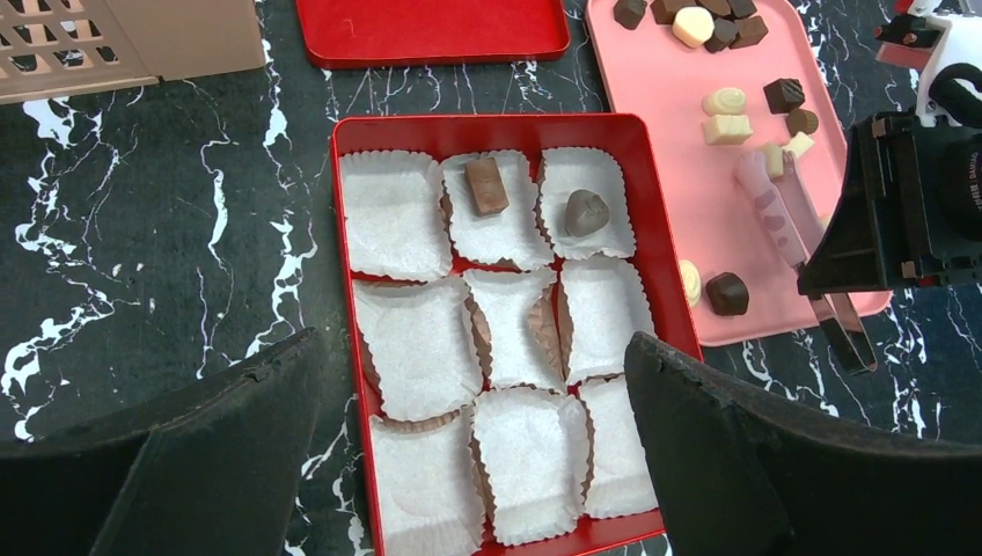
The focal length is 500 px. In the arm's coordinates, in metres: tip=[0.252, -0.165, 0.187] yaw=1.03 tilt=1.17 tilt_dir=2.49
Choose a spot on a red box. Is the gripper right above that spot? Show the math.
Red box: at (441, 136)
Spot straight below the gripper: (409, 384)
Offset right in the image: about 0.010 m
Offset up in the image: about 0.149 m
Image right, in the arm's axes = (cos(yaw), sin(yaw)) = (cos(1.03), sin(1.03)) = (0.515, 0.857)
Image up, in the arm's axes = (-sin(yaw), cos(yaw)) = (-0.857, 0.515)
Move = offset right * image right + offset up * image up = 0.010 * (0.515, 0.857) + 0.149 * (-0.857, 0.515) = (-0.123, 0.085) m
Target = tip + move = (0.252, -0.165) + (-0.123, 0.085) = (0.129, -0.080) m
Distance to move = sqrt((-0.123)^2 + 0.085^2) = 0.150 m
Lined up (within 0.02 m)? 0.150 >= 0.02, so no
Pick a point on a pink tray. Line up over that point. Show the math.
Pink tray: at (659, 75)
Spot straight below the gripper: (409, 384)
Offset right in the image: about 0.196 m
Offset up in the image: about 0.254 m
Image right, in the arm's axes = (cos(yaw), sin(yaw)) = (cos(1.03), sin(1.03)) = (0.515, 0.857)
Image up, in the arm's axes = (-sin(yaw), cos(yaw)) = (-0.857, 0.515)
Move = offset right * image right + offset up * image up = 0.196 * (0.515, 0.857) + 0.254 * (-0.857, 0.515) = (-0.117, 0.299) m
Target = tip + move = (0.252, -0.165) + (-0.117, 0.299) = (0.135, 0.134) m
Distance to move = sqrt((-0.117)^2 + 0.299^2) = 0.321 m
Lined up already (within 0.02 m)? 0.321 >= 0.02, so no
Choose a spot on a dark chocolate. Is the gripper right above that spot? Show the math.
Dark chocolate: at (724, 28)
Spot straight below the gripper: (409, 384)
Offset right in the image: about 0.255 m
Offset up in the image: about 0.302 m
Image right, in the arm's axes = (cos(yaw), sin(yaw)) = (cos(1.03), sin(1.03)) = (0.515, 0.857)
Image up, in the arm's axes = (-sin(yaw), cos(yaw)) = (-0.857, 0.515)
Move = offset right * image right + offset up * image up = 0.255 * (0.515, 0.857) + 0.302 * (-0.857, 0.515) = (-0.127, 0.374) m
Target = tip + move = (0.252, -0.165) + (-0.127, 0.374) = (0.125, 0.209) m
Distance to move = sqrt((-0.127)^2 + 0.374^2) = 0.395 m
Lined up (within 0.02 m)? 0.395 >= 0.02, so no
